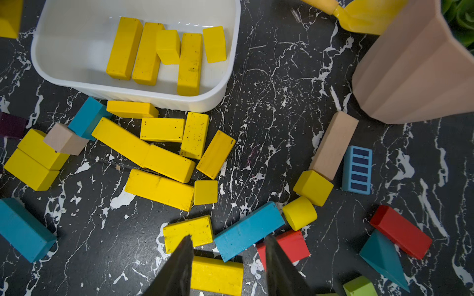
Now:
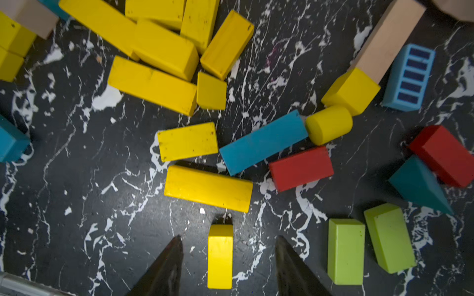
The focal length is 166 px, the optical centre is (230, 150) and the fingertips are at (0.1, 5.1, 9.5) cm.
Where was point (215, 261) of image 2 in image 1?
out of view
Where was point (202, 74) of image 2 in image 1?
[198, 181]
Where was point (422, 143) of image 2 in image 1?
[378, 222]
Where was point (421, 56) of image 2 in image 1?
[362, 154]
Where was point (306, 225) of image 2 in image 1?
out of view
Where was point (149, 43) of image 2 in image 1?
[158, 162]
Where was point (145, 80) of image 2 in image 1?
[153, 186]
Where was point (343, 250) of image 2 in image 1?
out of view
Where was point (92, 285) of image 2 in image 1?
out of view
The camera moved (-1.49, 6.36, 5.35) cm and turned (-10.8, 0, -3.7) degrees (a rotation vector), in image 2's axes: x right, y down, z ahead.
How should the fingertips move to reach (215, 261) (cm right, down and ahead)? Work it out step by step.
In image 1: out of view, so can't triangulate
Depth by eye ≈ 16.4 cm
Right of the camera ≈ -1.4 cm
Down from the camera ≈ 10.3 cm
Offset = (right, down, depth) - fingertips = (-1.4, 10.3, 16.4) - (0.1, 5.1, 9.5) = (-1.5, 5.2, 6.9) cm
Is that point where the fingertips would close? no
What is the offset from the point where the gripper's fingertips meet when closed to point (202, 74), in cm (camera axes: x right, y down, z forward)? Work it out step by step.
In image 1: (198, 181)
Lens distortion: small, but non-square pixels can throw off triangulation
Depth by eye ≈ 16.1 cm
Right of the camera ≈ -2.7 cm
Down from the camera ≈ -6.8 cm
Offset = (right, down, depth) - fingertips = (-2.7, -6.8, 16.1) - (0.1, 5.1, 9.5) = (-2.8, -11.9, 6.6) cm
Is that point where the fingertips would close? no
